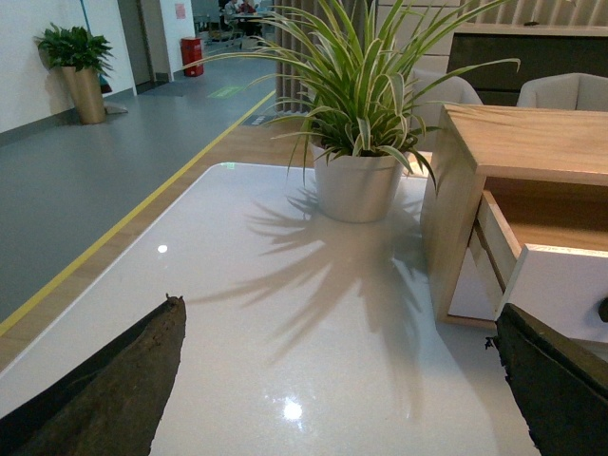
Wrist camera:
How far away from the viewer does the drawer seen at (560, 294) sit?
27.1 cm
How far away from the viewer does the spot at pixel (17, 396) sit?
38.1 cm
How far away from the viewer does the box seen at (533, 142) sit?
40.9 cm
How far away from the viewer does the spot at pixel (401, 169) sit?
63.1 cm
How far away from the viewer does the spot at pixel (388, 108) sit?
56.1 cm
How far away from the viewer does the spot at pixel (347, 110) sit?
57.9 cm
